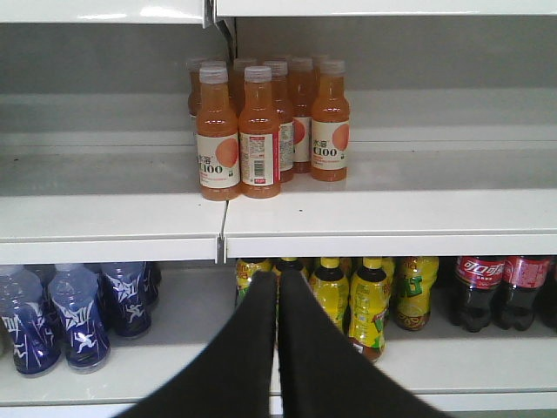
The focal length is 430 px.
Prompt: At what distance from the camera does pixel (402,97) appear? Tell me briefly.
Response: Seen from the camera, pixel (402,97) lies at a depth of 85.0 centimeters.

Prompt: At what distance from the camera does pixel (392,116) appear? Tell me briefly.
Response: Seen from the camera, pixel (392,116) lies at a depth of 86.5 centimeters.

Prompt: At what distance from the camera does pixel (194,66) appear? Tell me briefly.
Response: Seen from the camera, pixel (194,66) lies at a depth of 71.2 centimeters.

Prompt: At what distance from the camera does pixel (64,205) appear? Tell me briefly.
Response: Seen from the camera, pixel (64,205) lies at a depth of 65.9 centimeters.

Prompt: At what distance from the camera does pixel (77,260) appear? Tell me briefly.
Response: Seen from the camera, pixel (77,260) lies at a depth of 57.3 centimeters.

